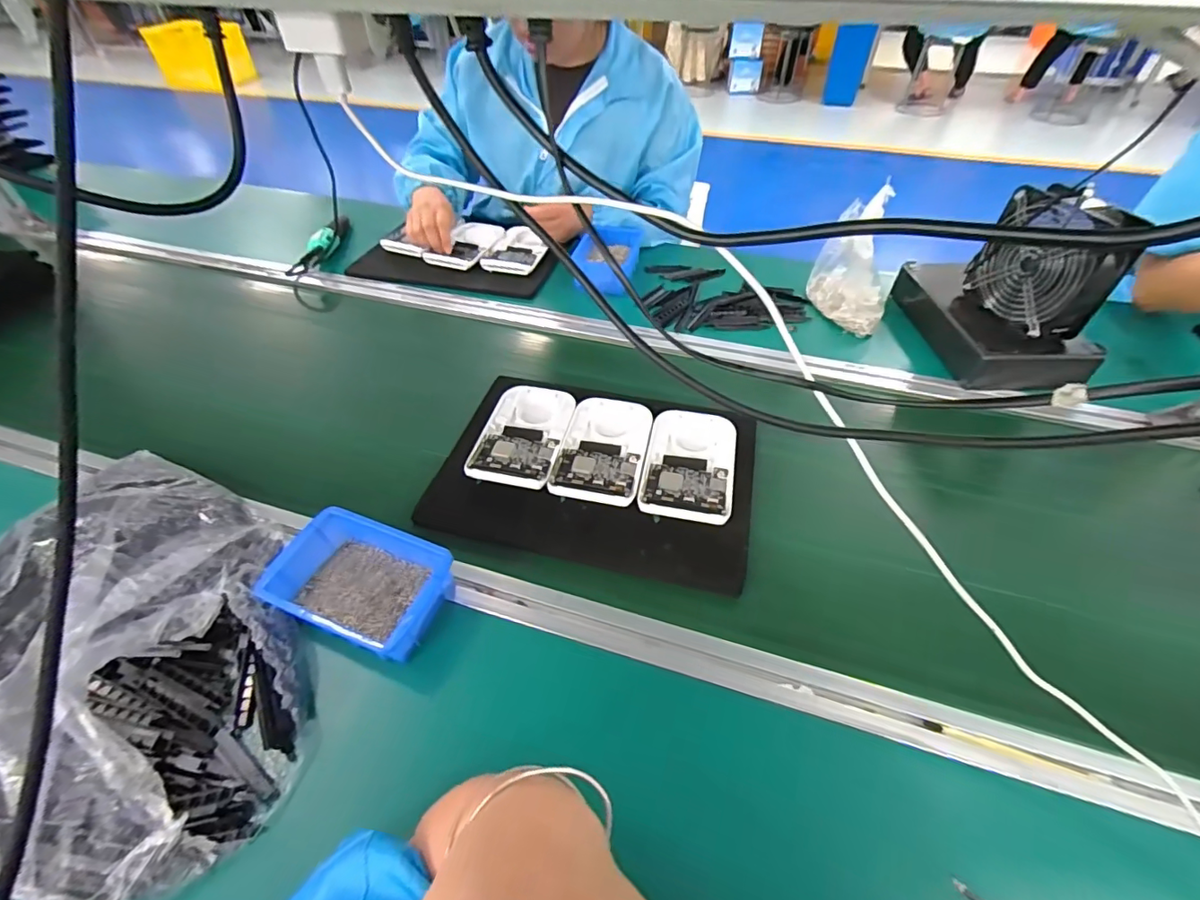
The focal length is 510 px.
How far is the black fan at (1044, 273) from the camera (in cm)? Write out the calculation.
Endpoints: (1085, 189), (1001, 320)
Actual size ≈ 19.4 cm
Size in pixels = sqrt((1085 - 1001)^2 + (320 - 189)^2) = 156 px
Depth = focal length * actual size / size in pixels = 510 * 19.4 / 156 = 63.4 cm
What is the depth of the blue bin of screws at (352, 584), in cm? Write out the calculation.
Endpoints: (283, 547), (434, 617)
Actual size ≈ 15.5 cm
Size in pixels = sqrt((434 - 283)^2 + (617 - 547)^2) = 166 px
Depth = focal length * actual size / size in pixels = 510 * 15.5 / 166 = 47.6 cm
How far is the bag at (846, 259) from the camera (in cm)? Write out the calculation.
Endpoints: (886, 180), (871, 334)
Actual size ≈ 22.9 cm
Size in pixels = sqrt((886 - 871)^2 + (334 - 180)^2) = 155 px
Depth = focal length * actual size / size in pixels = 510 * 22.9 / 155 = 75.3 cm
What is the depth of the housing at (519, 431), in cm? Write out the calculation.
Endpoints: (539, 387), (501, 483)
Actual size ≈ 12.5 cm
Size in pixels = sqrt((539 - 501)^2 + (483 - 387)^2) = 103 px
Depth = focal length * actual size / size in pixels = 510 * 12.5 / 103 = 61.9 cm
